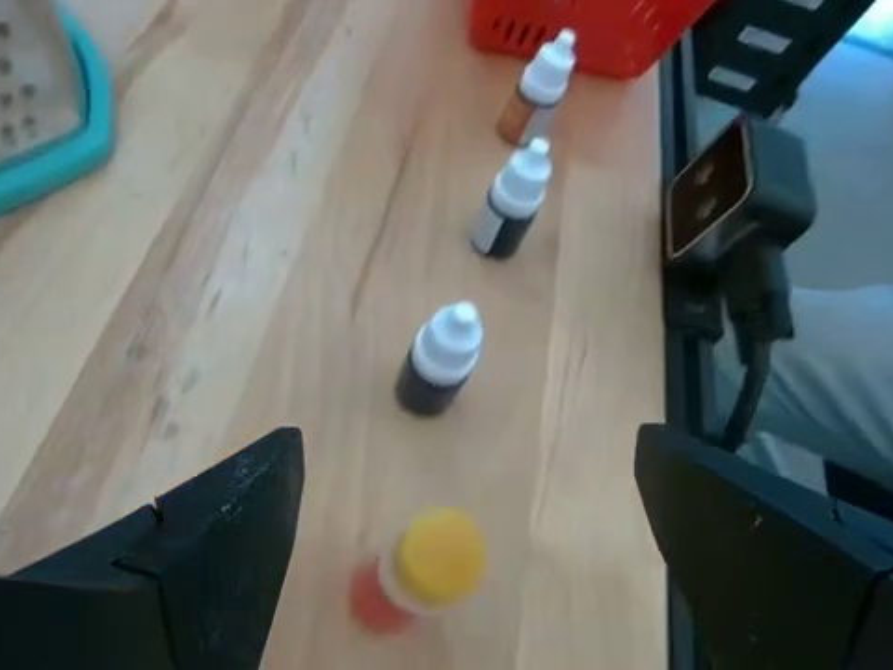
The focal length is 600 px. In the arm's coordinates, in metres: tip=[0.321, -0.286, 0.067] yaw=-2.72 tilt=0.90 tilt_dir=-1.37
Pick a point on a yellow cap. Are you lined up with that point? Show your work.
Yellow cap: pixel (425, 566)
Spot straight below the gripper: (380, 531)
Offset right in the picture ≈ 0.002 m
Offset up in the picture ≈ -0.015 m
Picture right, in the arm's axes = (cos(yaw), sin(yaw)) = (cos(-2.72), sin(-2.72)) = (-0.912, -0.409)
Picture up, in the arm's axes = (-sin(yaw), cos(yaw)) = (0.409, -0.912)
Move = offset right × picture right + offset up × picture up = 0.002 × (-0.912, -0.409) + (-0.015) × (0.409, -0.912) = (-0.008, 0.013) m
Target = tip + move = (0.321, -0.286) + (-0.008, 0.013) = (0.313, -0.273) m
Length of the move = √((-0.008)² + 0.013²) = 0.015 m
Lined up (within 0.02 m)? 0.015 < 0.02, so yes
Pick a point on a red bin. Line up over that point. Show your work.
Red bin: pixel (592, 28)
Spot straight below the gripper: (380, 531)
Offset right in the picture ≈ 0.083 m
Offset up in the picture ≈ 0.217 m
Picture right, in the arm's axes = (cos(yaw), sin(yaw)) = (cos(-2.72), sin(-2.72)) = (-0.912, -0.409)
Picture up, in the arm's axes = (-sin(yaw), cos(yaw)) = (0.409, -0.912)
Move = offset right × picture right + offset up × picture up = 0.083 × (-0.912, -0.409) + 0.217 × (0.409, -0.912) = (0.013, -0.232) m
Target = tip + move = (0.321, -0.286) + (0.013, -0.232) = (0.334, -0.518) m
Length of the move = √(0.013² + (-0.232)²) = 0.232 m
Already lined up (within 0.02 m)? 0.232 ≥ 0.02, so no
